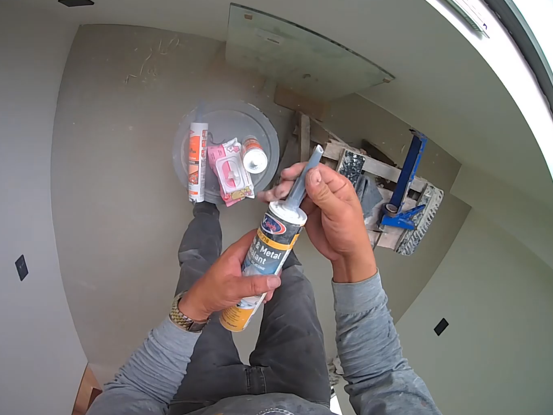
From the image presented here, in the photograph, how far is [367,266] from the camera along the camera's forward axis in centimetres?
29.3

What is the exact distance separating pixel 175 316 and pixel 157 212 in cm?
90.9

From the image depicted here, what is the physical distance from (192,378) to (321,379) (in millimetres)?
292

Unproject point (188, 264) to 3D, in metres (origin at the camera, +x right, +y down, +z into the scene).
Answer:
(-0.243, 0.160, 0.651)

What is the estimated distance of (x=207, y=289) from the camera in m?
0.31

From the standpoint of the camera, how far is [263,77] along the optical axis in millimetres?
865

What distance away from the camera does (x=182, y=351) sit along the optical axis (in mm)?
306

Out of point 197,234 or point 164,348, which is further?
point 197,234

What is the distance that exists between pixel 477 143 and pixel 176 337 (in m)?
1.57

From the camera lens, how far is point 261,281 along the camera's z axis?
293mm

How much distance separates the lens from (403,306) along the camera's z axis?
1.66 metres

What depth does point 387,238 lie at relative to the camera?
71.7cm

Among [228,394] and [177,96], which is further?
[177,96]

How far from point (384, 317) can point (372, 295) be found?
0.05 m

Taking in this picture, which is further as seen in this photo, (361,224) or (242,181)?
(242,181)

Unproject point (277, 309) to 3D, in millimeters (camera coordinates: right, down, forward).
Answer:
(4, 275, 631)

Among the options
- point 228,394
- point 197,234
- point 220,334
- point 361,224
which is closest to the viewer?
point 361,224

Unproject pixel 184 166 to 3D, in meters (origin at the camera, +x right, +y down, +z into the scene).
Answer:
(-0.256, -0.116, 0.656)

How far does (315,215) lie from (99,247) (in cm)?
127.1

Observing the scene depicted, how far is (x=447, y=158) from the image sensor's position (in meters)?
1.16

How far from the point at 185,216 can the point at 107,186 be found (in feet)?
1.37

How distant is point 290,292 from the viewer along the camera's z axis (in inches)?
26.35

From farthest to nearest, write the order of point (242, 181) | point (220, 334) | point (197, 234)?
point (197, 234) > point (242, 181) > point (220, 334)
